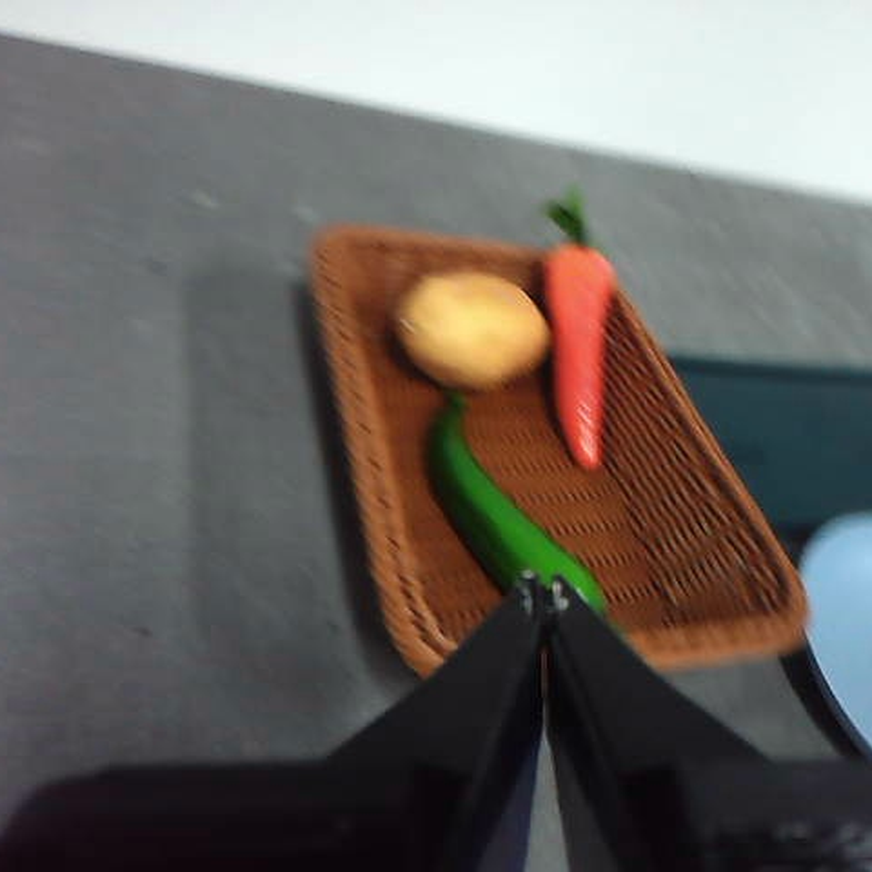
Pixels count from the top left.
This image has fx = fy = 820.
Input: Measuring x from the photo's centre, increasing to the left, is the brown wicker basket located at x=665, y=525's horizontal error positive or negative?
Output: Negative
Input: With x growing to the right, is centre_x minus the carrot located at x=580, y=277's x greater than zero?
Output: No
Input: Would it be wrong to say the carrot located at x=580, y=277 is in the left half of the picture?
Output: Yes
